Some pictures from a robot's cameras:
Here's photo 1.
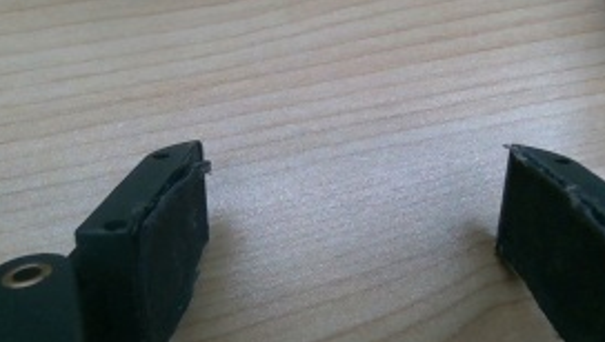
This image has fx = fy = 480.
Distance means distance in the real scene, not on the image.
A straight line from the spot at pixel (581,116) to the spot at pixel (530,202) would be 55 mm long.
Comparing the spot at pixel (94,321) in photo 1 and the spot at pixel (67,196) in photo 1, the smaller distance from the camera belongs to the spot at pixel (94,321) in photo 1.
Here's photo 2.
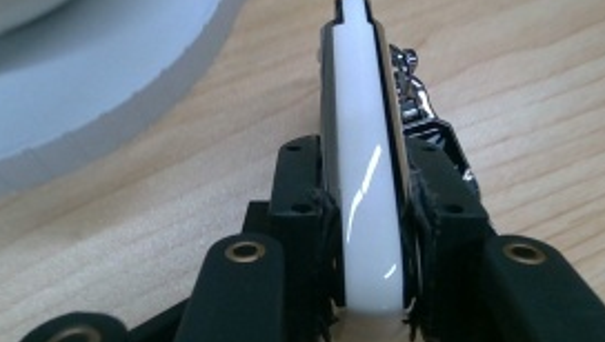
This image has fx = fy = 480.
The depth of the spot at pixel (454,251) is 76 mm.
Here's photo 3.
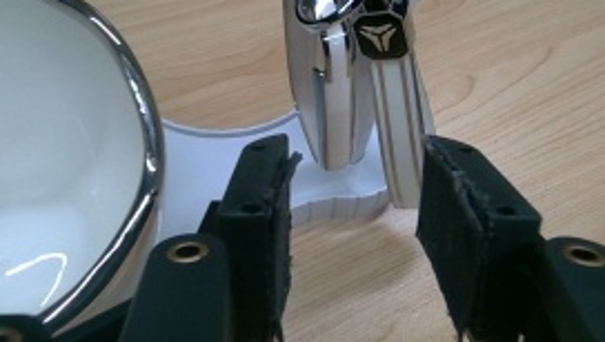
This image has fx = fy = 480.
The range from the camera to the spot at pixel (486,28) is 294 mm.
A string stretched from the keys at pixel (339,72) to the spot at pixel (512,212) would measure 68 mm.
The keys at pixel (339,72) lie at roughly 131 mm from the camera.
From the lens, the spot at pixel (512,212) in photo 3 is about 77 mm away.
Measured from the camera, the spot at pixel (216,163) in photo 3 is 204 mm away.
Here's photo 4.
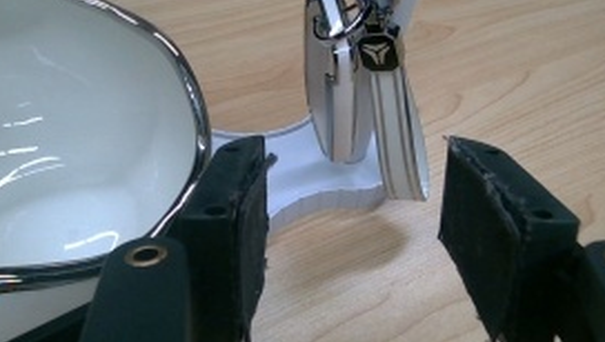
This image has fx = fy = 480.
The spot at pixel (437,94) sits 307 mm from the camera.
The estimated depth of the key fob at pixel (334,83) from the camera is 171 mm.
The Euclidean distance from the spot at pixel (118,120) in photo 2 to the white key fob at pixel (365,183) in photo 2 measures 79 mm.
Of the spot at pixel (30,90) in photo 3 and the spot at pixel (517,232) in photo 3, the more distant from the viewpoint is the spot at pixel (30,90) in photo 3.
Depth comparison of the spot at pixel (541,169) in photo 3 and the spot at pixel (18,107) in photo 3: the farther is the spot at pixel (541,169) in photo 3.
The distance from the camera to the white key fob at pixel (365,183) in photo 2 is 85 mm.
